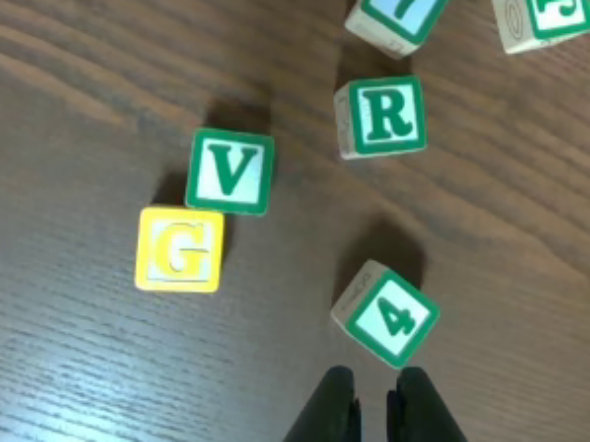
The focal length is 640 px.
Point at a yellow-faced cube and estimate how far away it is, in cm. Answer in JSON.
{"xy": [182, 233], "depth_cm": 23.8}
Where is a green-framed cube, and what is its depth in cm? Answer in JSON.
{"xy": [231, 154], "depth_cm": 24.2}
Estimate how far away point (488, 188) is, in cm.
29.9
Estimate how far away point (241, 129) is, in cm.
27.3
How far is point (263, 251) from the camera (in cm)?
27.5
